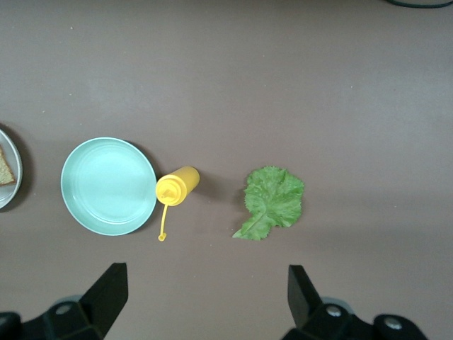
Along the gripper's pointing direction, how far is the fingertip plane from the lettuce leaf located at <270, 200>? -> 36.4 centimetres
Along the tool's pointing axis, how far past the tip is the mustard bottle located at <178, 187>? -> 24.0 centimetres
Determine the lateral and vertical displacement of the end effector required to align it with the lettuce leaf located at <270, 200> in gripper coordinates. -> right: 9.7 centimetres, down: 4.0 centimetres
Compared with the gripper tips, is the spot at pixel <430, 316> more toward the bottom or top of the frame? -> bottom
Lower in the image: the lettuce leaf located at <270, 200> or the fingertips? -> the fingertips
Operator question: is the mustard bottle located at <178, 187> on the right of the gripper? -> no
